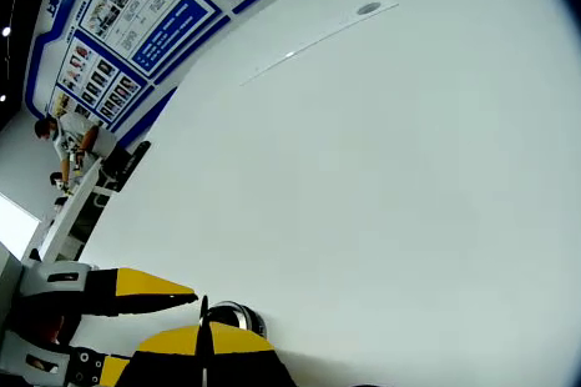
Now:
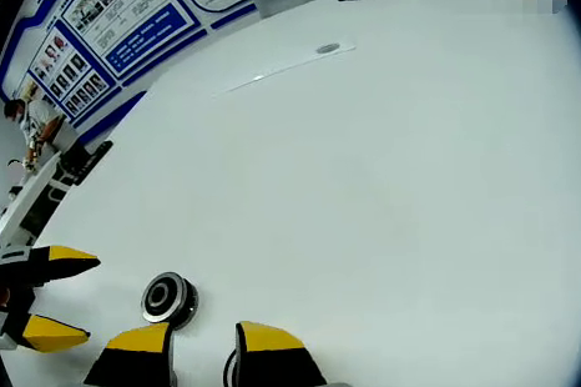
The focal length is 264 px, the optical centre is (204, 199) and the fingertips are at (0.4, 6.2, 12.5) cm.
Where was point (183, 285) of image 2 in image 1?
[245, 311]
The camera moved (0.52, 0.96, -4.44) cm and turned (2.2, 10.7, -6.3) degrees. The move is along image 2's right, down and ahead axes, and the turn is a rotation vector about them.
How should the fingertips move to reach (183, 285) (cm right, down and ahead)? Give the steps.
Match in image 1: (245, 311)
Lens distortion: too large to triangulate
Estimated depth ≈ 17.8 cm
Right of the camera ≈ -1.4 cm
Down from the camera ≈ 6.0 cm
Offset = (right, down, depth) - fingertips = (-1.4, 6.0, 17.8) - (0.4, 6.2, 12.5) = (-1.8, -0.2, 5.3) cm
Would closing now pinch that exact spot? no
